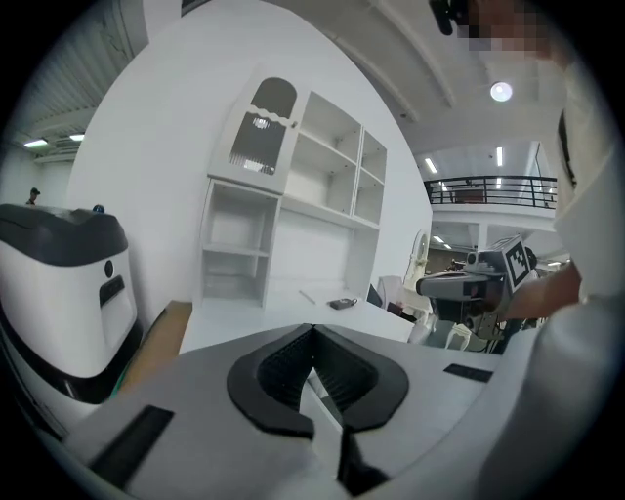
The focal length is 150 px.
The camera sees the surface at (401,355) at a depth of 5 cm.
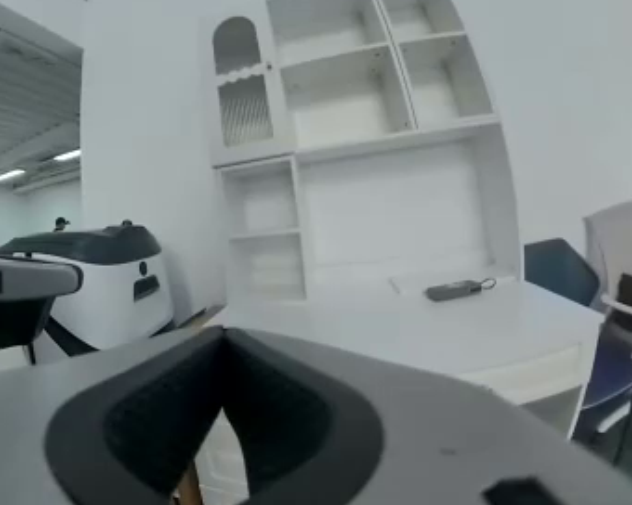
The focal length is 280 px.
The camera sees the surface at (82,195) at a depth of 128 cm.
